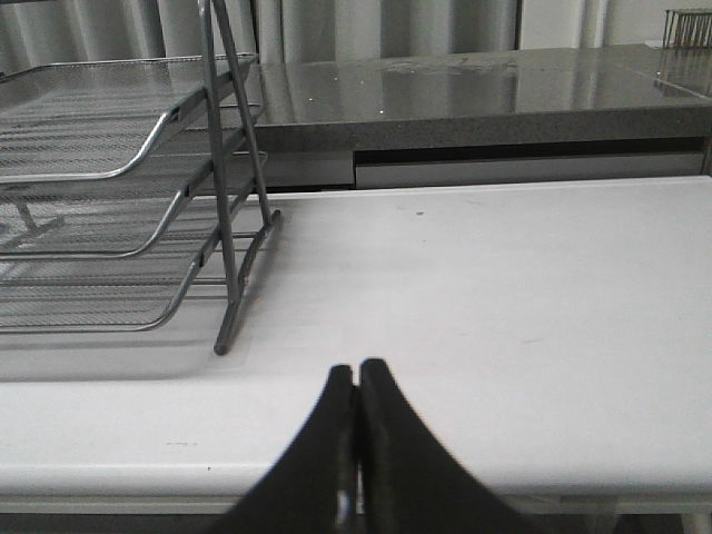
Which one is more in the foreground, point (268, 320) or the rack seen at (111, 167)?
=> The rack seen at (111, 167)
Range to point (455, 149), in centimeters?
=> ~74.1 cm
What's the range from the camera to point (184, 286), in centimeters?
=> ~41.8 cm
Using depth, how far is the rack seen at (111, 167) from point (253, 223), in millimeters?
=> ~282 mm
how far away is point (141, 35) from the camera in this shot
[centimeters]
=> ~119.2 cm
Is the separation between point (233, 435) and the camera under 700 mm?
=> Yes
